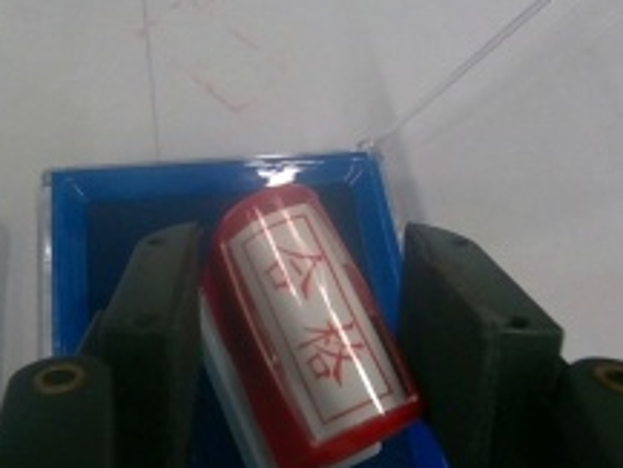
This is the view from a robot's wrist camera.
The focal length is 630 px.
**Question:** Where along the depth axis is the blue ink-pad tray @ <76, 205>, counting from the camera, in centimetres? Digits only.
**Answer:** 14.3

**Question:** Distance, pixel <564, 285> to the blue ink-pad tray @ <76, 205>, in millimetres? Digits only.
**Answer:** 130

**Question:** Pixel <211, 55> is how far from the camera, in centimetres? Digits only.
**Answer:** 19.1

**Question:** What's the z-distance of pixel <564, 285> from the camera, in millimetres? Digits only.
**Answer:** 177

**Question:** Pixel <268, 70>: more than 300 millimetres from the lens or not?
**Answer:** no

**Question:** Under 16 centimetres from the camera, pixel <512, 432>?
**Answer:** yes

